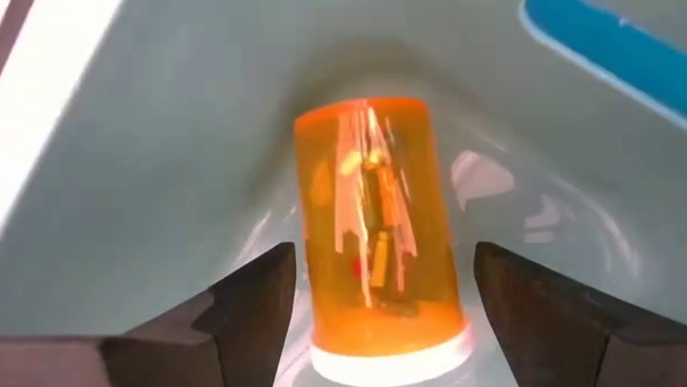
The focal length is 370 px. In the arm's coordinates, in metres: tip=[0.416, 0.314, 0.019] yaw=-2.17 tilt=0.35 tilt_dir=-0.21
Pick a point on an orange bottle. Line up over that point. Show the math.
Orange bottle: pixel (378, 234)
Where the gripper would land: (387, 260)
Gap right in the image ≈ -0.002 m
Gap up in the image ≈ 0.010 m
Image right, in the arm's axes = (cos(yaw), sin(yaw)) = (cos(-2.17), sin(-2.17)) = (-0.564, -0.826)
Image up, in the arm's axes = (-sin(yaw), cos(yaw)) = (0.826, -0.564)
Move = gap right · image right + gap up · image up = -0.002 · (-0.564, -0.826) + 0.010 · (0.826, -0.564) = (0.009, -0.004) m
Goal = tip + move = (0.416, 0.314) + (0.009, -0.004) = (0.425, 0.310) m
Length of the move = √(0.009² + (-0.004)²) = 0.010 m
Lined up to begin with (within 0.02 m)? 0.010 < 0.02, so yes
